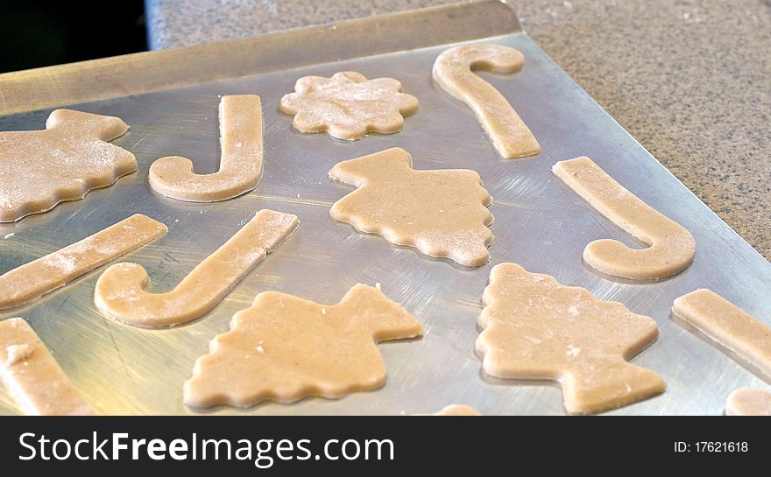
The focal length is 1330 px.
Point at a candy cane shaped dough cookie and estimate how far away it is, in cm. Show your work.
Position in the image: (197, 283)
Opposite edges: (106, 314), (299, 223)
Apparent span = √((299 − 106)² + (314 − 223)²) = 213 px
Physical span ≈ 7.9 cm
Distance = focal length × physical span ÷ apparent span = 1330 × 7.9 ÷ 213 = 49.3 cm
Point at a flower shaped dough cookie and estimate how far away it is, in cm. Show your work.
Position in the image: (349, 104)
Opposite edges: (280, 104), (417, 106)
Apparent span = √((417 − 280)² + (106 − 104)²) = 137 px
Physical span ≈ 6.2 cm
Distance = focal length × physical span ÷ apparent span = 1330 × 6.2 ÷ 137 = 60.2 cm
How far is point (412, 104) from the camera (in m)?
0.601
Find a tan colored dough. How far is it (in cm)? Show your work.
Position in the image: (300, 350)
Opposite edges: (186, 383), (415, 320)
Apparent span = √((415 − 186)² + (383 − 320)²) = 238 px
Physical span ≈ 8.3 cm
Distance = focal length × physical span ÷ apparent span = 1330 × 8.3 ÷ 238 = 46.4 cm
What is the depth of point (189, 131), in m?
0.586
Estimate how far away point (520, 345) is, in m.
0.467
